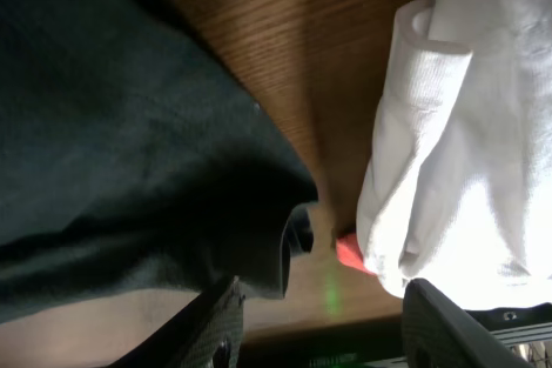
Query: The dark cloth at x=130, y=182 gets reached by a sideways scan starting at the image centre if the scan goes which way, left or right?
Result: left
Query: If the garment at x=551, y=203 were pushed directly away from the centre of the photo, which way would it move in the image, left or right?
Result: right
